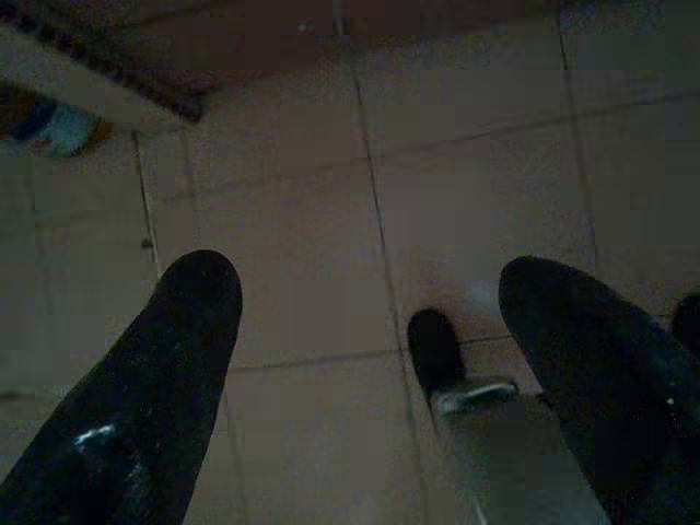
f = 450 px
The spot at pixel (567, 326) and the spot at pixel (560, 140) differ in depth, and the closer of them is the spot at pixel (567, 326).
The segment joining the spot at pixel (464, 347) and the spot at pixel (567, 326) has a length of 0.595 m.
Ranking the spot at pixel (582, 241) and the spot at pixel (559, 294) by depth, the farther comes out as the spot at pixel (582, 241).
Seen from the camera, the spot at pixel (304, 352) lies at a depth of 0.677 m.
From the spot at pixel (582, 241) to the spot at pixel (559, 294) it is 0.608 m.
